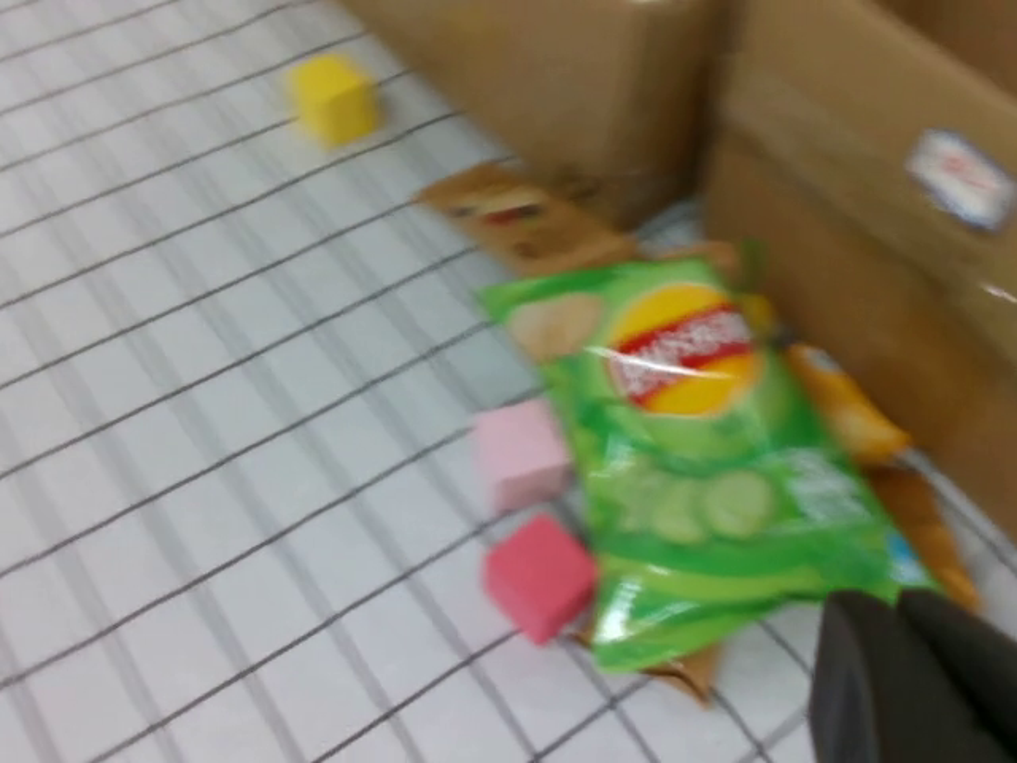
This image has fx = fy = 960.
In the real world, how wide is the yellow cube at (336, 99)? Answer: About 50 mm.
I'm wondering how far the brown snack bar at (517, 209) is from the yellow cube at (336, 99). Answer: About 121 mm.
Do you know how wide the red cube at (541, 577) is? Answer: About 45 mm.
Is the pink cube at (520, 453)'s width under 20 mm? Answer: No.
